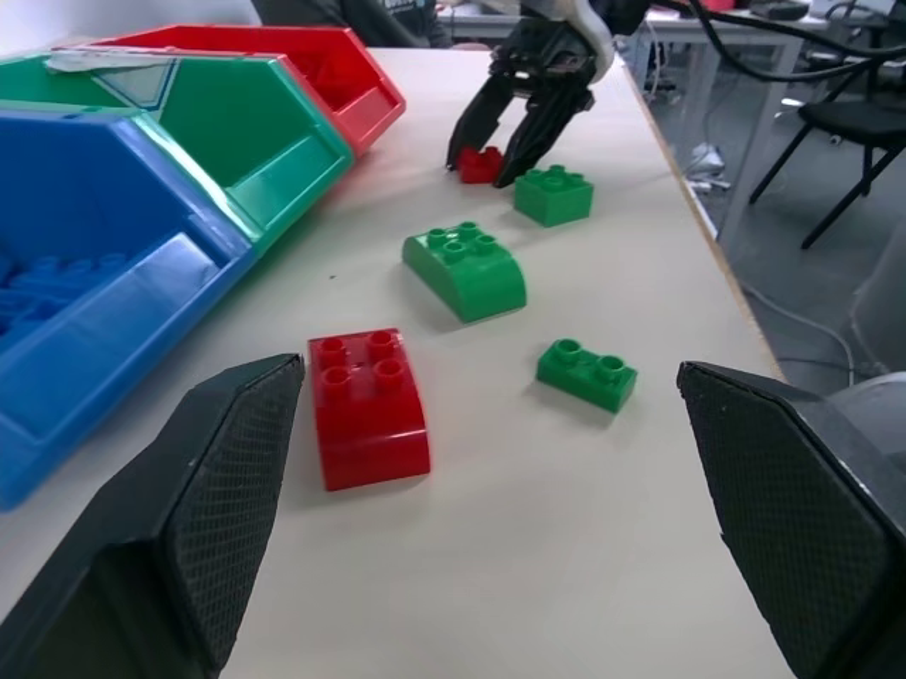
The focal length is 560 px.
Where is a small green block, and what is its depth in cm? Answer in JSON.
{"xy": [460, 262], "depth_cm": 24.3}
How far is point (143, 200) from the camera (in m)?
0.209
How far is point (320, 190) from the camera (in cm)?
28.3
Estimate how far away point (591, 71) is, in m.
0.338
